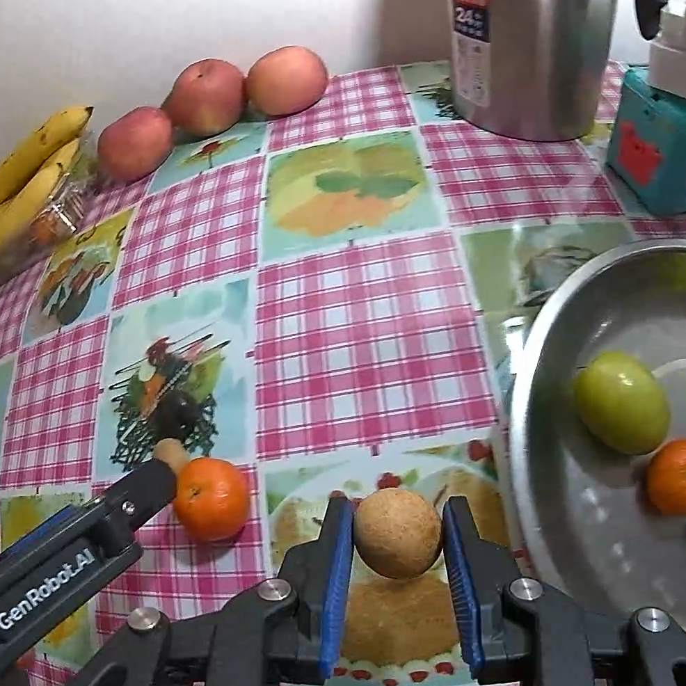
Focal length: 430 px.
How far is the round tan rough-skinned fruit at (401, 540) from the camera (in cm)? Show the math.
Actual span ≈ 2.8 cm
Endpoints: (376, 489), (420, 577)
Span in the image = √((420 − 376)² + (577 − 489)²) = 98 px
Distance from the camera = focal length × actual span / span in the image = 430 × 2.8 / 98 = 12.3 cm
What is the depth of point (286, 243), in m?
0.26
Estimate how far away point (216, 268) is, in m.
0.26
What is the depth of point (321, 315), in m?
0.23
